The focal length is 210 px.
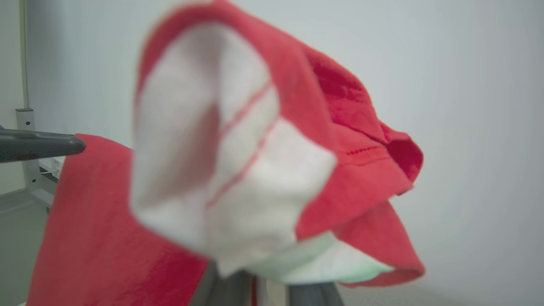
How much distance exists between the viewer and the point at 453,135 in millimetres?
444

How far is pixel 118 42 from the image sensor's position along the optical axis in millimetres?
626

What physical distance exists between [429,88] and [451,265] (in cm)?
44.9

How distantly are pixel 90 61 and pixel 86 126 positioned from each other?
0.233m

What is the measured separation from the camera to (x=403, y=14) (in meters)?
0.409

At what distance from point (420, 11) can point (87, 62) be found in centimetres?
96.3

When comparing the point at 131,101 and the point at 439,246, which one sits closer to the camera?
the point at 439,246

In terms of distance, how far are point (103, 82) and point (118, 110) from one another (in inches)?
4.27

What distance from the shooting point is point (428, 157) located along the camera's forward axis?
1.531 feet

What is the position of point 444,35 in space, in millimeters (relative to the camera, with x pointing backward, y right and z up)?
(-400, 350, 238)

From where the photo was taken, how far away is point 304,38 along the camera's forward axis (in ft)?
1.565

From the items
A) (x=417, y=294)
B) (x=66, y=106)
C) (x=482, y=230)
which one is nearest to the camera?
(x=417, y=294)

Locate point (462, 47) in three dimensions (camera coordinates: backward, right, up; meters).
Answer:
(-0.398, 0.387, 0.213)

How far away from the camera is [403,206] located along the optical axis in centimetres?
50.6

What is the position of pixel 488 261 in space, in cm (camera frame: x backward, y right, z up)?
(-47.9, 53.8, -26.9)

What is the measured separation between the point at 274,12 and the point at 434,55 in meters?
0.358

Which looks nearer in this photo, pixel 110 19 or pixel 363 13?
pixel 363 13

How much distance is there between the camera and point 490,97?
408 mm

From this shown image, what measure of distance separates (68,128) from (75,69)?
0.232 metres

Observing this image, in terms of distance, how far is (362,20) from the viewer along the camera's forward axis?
0.433 metres

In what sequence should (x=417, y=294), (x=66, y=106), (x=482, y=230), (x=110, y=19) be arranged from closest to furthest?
1. (x=417, y=294)
2. (x=482, y=230)
3. (x=110, y=19)
4. (x=66, y=106)

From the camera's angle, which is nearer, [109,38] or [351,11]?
[351,11]

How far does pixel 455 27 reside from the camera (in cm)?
39.0
